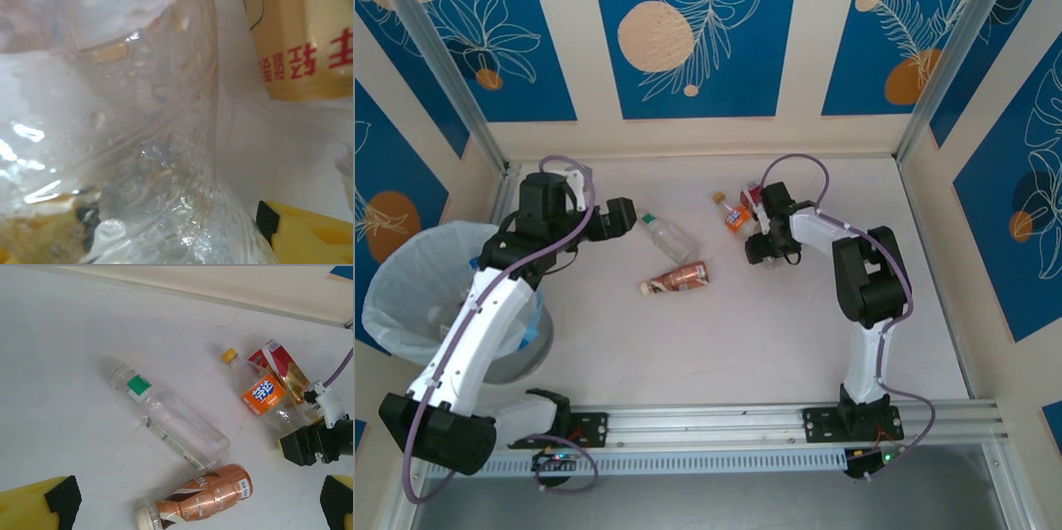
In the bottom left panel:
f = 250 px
Does the orange-labelled bottle at [264, 394] lie on the left-hand or right-hand side of the gripper?
Answer: right
How far do I shift left or right to line up with the copper-brown bottle at [203, 500] (millimeters)?
Answer: 10 millimetres right
Please report the distance between the lens and the copper-brown bottle at [203, 500]. Report lengths in millimeters.
Answer: 324 millimetres
up or down in the picture so the gripper points at the copper-brown bottle at [203, 500]
Answer: down
